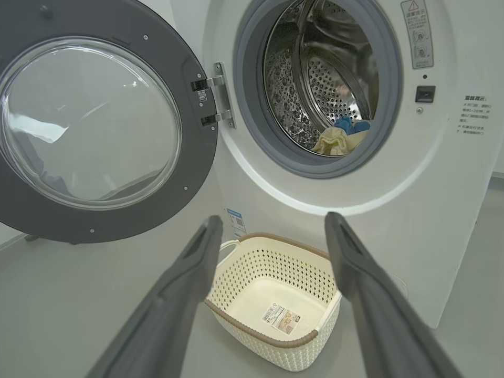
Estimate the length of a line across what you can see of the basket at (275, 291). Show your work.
Actual size ≈ 23.8 cm
Opposite edges: (255, 353), (292, 241)
Size in the image = sqrt((292 - 255)^2 + (353 - 241)^2) = 118 px
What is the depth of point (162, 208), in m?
0.554
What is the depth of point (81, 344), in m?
0.596
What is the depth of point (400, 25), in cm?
30.7
